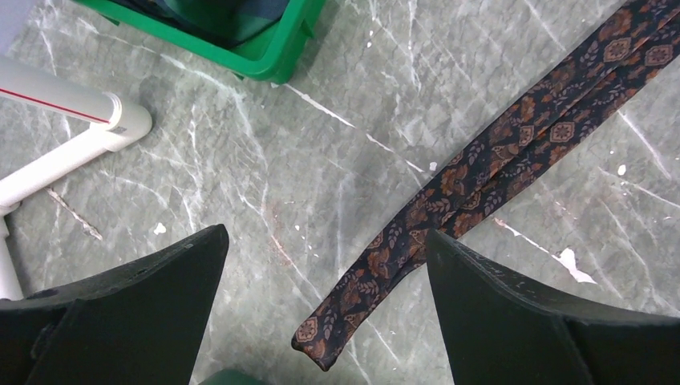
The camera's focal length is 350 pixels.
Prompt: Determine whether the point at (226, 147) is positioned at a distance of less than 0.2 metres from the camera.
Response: Nope.

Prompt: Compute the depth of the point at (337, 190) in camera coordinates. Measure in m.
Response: About 0.30 metres.

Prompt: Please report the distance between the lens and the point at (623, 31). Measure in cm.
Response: About 26 centimetres.

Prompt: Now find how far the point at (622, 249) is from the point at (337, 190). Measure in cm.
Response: About 23 centimetres.

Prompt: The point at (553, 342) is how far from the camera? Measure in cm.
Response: About 6 centimetres.

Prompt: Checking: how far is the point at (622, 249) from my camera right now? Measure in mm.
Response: About 262 millimetres.

